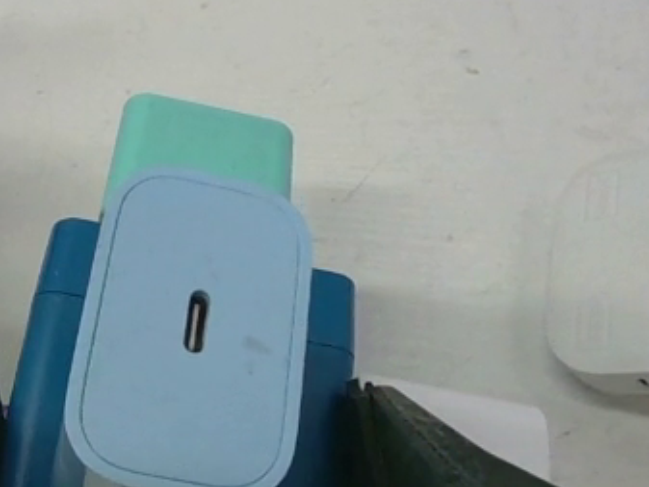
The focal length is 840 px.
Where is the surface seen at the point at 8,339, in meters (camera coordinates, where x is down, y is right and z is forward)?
(0.032, -0.104, 0.262)

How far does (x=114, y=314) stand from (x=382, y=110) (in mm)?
204

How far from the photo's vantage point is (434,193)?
0.272m

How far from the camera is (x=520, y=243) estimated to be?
10.26 inches

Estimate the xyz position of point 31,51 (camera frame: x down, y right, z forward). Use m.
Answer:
(-0.077, -0.117, 0.324)

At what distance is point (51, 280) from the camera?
14.0 cm

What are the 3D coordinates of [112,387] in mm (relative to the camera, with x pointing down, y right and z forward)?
(17, -24, 93)

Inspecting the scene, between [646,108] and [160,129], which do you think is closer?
[160,129]

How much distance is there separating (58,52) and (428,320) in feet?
0.591

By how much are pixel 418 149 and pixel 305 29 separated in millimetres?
67

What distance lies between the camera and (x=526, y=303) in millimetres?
251

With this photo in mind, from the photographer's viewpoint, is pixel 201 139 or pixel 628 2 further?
pixel 628 2

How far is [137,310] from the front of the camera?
3.86 inches

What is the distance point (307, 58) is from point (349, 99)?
25 mm

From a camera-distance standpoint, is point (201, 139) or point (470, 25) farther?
point (470, 25)

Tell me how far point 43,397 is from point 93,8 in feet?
0.789

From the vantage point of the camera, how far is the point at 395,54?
0.300 meters

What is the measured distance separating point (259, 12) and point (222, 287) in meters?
0.234

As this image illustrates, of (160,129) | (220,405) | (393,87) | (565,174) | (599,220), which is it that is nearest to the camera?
(220,405)

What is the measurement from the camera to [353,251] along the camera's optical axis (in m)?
0.265

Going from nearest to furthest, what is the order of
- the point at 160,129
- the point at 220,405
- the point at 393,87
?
the point at 220,405, the point at 160,129, the point at 393,87

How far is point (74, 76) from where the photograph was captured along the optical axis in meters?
0.315

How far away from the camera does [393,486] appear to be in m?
0.116
